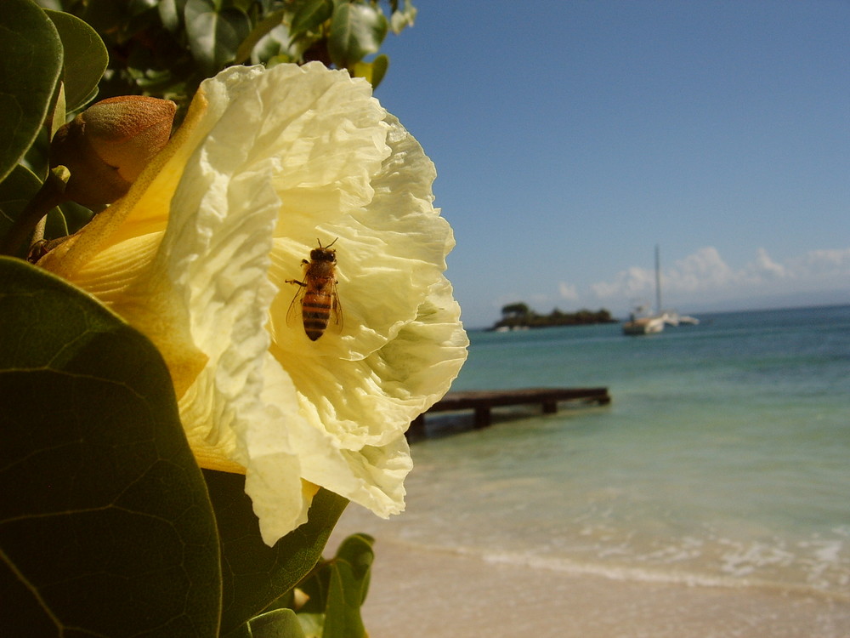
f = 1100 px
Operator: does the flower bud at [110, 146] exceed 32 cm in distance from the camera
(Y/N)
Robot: N.
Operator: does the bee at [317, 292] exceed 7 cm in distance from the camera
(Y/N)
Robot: Y.
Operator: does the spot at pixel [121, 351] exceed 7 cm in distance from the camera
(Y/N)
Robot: Y.
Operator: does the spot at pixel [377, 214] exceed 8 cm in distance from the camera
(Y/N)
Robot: Y.
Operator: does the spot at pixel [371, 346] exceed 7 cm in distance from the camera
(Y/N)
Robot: Y.
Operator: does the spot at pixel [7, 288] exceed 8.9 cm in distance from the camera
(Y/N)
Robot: Y.
